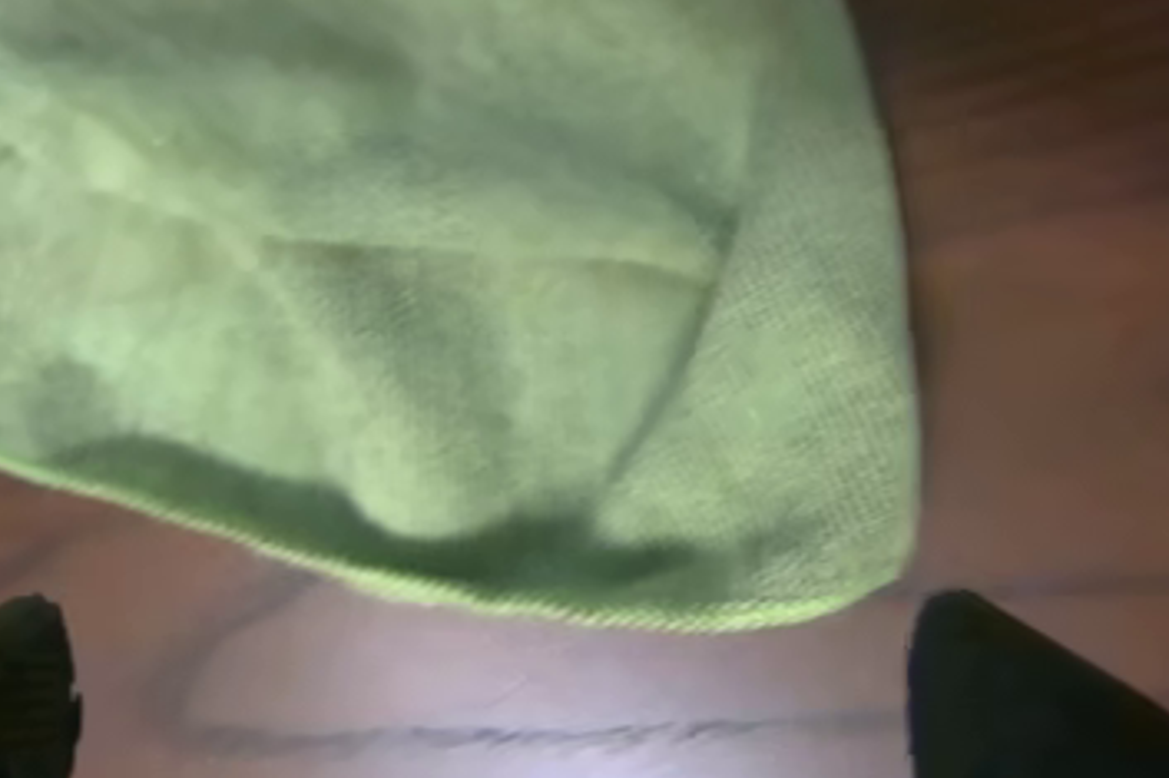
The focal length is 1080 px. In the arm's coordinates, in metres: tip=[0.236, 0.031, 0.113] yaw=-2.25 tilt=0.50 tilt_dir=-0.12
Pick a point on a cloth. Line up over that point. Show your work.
Cloth: at (352, 193)
Going straight down, the gripper lands at: (640, 466)
Offset right in the image ≈ -0.053 m
Offset up in the image ≈ 0.051 m
Image right, in the arm's axes = (cos(yaw), sin(yaw)) = (cos(-2.25), sin(-2.25)) = (-0.628, -0.778)
Image up, in the arm's axes = (-sin(yaw), cos(yaw)) = (0.778, -0.628)
Move = offset right × image right + offset up × image up = -0.053 × (-0.628, -0.778) + 0.051 × (0.778, -0.628) = (0.073, 0.009) m
Target = tip + move = (0.236, 0.031) + (0.073, 0.009) = (0.309, 0.040) m
Length of the move = √(0.073² + 0.009²) = 0.074 m
Lined up before moving (within 0.02 m)? 0.074 ≥ 0.02, so no
